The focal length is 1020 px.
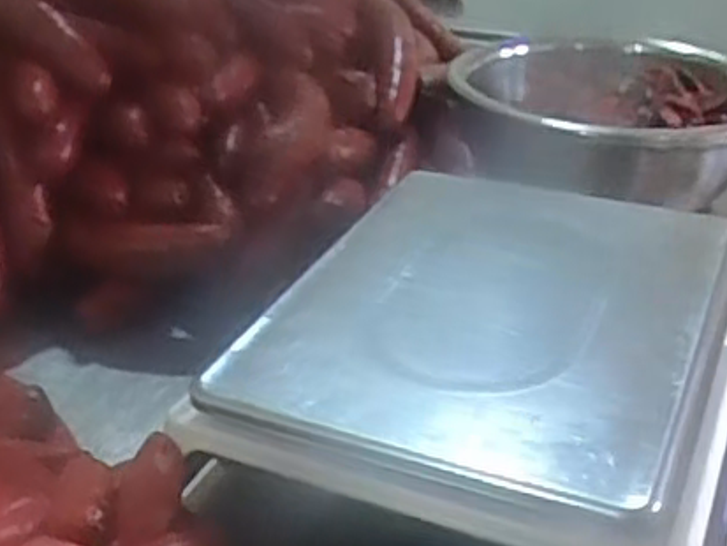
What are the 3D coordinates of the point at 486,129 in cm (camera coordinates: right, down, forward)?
(10.5, -12.3, 89.0)

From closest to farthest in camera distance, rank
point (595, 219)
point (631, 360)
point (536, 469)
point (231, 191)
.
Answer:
point (536, 469) → point (631, 360) → point (595, 219) → point (231, 191)

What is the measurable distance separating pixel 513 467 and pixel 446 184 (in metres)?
0.330

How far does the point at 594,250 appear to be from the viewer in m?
0.640

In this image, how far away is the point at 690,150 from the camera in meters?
0.897

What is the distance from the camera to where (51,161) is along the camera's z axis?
71.7 cm

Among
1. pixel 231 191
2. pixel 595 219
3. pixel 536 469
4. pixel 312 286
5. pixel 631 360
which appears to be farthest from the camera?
pixel 231 191

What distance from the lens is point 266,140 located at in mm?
749

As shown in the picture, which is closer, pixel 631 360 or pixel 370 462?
pixel 370 462

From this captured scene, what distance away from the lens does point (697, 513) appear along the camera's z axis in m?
0.451

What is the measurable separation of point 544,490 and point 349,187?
0.425 metres

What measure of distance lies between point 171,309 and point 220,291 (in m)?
0.040

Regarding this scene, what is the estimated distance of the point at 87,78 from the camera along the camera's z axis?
73.9cm

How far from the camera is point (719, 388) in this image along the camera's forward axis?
0.553 metres

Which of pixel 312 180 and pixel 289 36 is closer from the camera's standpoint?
pixel 312 180

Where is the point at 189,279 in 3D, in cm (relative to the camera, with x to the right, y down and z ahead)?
(-12.6, 0.4, 73.1)

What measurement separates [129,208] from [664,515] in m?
0.440

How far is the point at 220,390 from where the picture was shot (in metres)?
0.500

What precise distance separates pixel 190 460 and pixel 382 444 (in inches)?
4.30

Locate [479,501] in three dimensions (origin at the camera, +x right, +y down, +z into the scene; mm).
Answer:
(52, 102, 458)

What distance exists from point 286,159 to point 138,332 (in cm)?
16.9

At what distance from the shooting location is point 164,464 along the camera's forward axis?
0.515 m
